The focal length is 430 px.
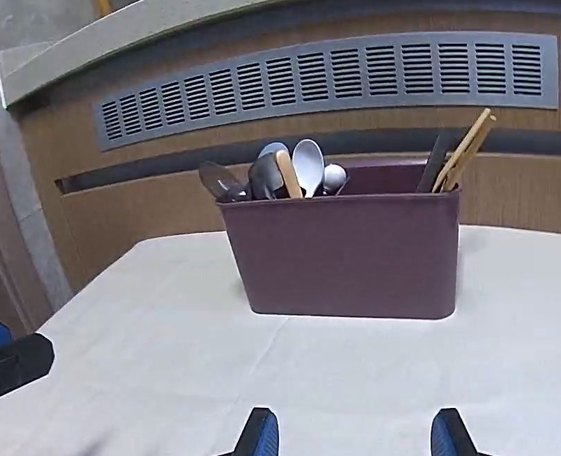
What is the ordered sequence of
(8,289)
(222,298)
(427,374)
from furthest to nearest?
(8,289) > (222,298) > (427,374)

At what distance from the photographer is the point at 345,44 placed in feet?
1.40

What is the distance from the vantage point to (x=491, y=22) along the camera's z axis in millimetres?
361

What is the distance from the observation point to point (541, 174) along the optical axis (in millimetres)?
393

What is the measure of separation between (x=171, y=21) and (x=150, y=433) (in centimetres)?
43.5

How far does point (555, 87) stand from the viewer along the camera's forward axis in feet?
1.16

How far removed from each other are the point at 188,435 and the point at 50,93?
0.59 m

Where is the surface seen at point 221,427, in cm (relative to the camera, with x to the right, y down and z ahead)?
(-4.1, 12.4, 25.1)

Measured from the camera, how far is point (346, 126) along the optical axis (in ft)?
1.51

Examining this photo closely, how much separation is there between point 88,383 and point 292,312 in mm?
187

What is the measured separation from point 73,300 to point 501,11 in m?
0.57

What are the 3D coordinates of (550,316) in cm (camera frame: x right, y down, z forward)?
(20.8, 6.2, 28.1)

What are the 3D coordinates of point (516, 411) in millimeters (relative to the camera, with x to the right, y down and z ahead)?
(138, 105, 208)

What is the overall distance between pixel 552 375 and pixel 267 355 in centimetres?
20.6

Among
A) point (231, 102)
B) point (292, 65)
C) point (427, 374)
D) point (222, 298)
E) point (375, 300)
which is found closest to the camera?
point (427, 374)

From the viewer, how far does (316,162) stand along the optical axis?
360 millimetres

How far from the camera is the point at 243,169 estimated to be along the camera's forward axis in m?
0.53

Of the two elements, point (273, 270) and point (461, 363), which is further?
point (273, 270)

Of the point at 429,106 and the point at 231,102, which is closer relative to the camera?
the point at 429,106

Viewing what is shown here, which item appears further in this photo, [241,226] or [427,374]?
[241,226]

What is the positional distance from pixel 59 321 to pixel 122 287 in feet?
0.28

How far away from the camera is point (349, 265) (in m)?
0.32

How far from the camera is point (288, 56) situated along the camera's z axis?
454 mm
